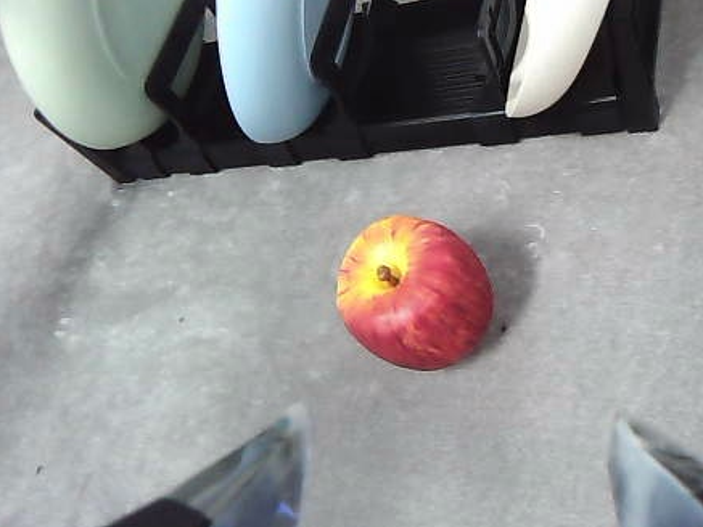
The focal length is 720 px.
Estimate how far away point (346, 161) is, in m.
0.466
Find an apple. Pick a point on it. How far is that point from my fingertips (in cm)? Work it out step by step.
Where the fingertips would meet: pixel (459, 431), depth ≈ 13.4 cm
Apple: pixel (412, 293), depth ≈ 31.7 cm
Ahead = object depth - fingertip depth = 31.7 - 13.4 = 18.3 cm
Right of the fingertips ≈ -2.1 cm
Down from the fingertips ≈ -2.5 cm
Total distance = sqrt(ahead^2 + right^2 + down^2) = sqrt(18.3^2 + (-2.1)^2 + (-2.5)^2) = 18.6 cm
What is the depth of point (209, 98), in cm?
50.7
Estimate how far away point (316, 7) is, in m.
0.392
